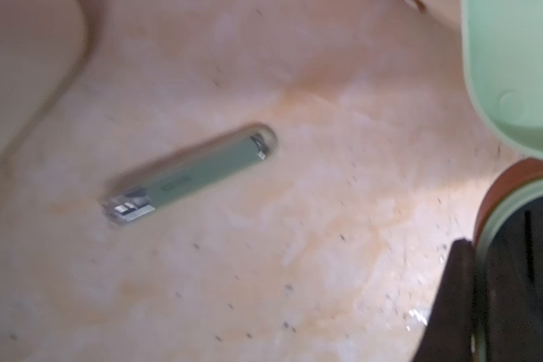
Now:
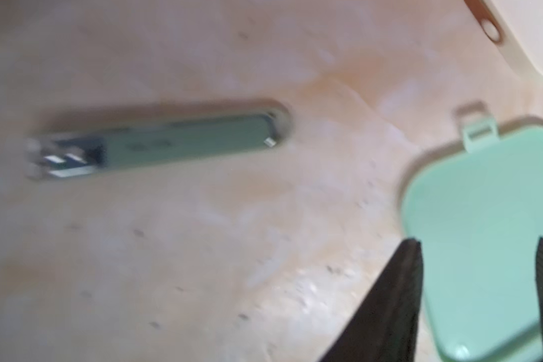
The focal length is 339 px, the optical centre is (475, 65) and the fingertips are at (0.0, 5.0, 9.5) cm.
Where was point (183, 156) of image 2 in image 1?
[203, 184]
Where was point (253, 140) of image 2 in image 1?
[249, 158]
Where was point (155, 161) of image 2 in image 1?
[187, 193]
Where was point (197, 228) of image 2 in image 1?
[234, 233]
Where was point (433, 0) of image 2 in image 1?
out of view
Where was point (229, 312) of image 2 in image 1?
[277, 285]
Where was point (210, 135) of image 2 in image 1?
[215, 163]
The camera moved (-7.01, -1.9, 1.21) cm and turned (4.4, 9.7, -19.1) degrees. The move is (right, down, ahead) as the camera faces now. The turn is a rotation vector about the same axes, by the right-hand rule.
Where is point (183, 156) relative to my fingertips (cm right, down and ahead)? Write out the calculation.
Match in image 1: (203, 184)
Lens distortion: small
Corrected for the turn = (203, 184) rotated by (-4.4, -9.7, 19.1) degrees = (49, 111)
Parallax in x = 49 − 183 = -134 px
Pixels from centre = 49 − 475 = -426 px
Depth = (focal length × move right − pixels from centre × move ahead) / parallax = (339 × (-7.01) − (-426) × 1.21) / (-134) = (-2376.39 − (-515.46)) / (-134) = -1860.93 / (-134) = 13.9 cm
Right of the camera ≈ -12.1 cm
Down from the camera ≈ 3.5 cm
Offset = (right, down, depth) − fingertips = (-12.1, 3.5, 13.9) − (0.0, 5.0, 9.5) = (-12.1, -1.5, 4.4) cm
Is that point where the fingertips would close? no
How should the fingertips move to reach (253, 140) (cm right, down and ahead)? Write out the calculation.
Match in image 1: (249, 158)
Lens distortion: small
Corrected for the turn = (249, 158) rotated by (-4.4, -9.7, 19.1) degrees = (123, 99)
Parallax in x = 123 − 253 = -130 px
Pixels from centre = 123 − 475 = -352 px
Depth = (focal length × move right − pixels from centre × move ahead) / parallax = (339 × (-7.01) − (-352) × 1.21) / (-130) = (-2376.39 − (-425.92)) / (-130) = -1950.47 / (-130) = 15.0 cm
Right of the camera ≈ -9.9 cm
Down from the camera ≈ 3.1 cm
Offset = (right, down, depth) − fingertips = (-9.9, 3.1, 15.0) − (0.0, 5.0, 9.5) = (-9.9, -1.9, 5.5) cm
Is that point where the fingertips would close? no
